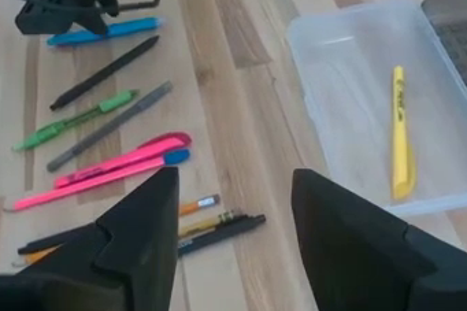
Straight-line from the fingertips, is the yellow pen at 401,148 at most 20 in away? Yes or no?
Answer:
Yes.
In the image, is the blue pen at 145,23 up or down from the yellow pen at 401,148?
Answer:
up
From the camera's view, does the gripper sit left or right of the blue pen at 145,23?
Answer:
right
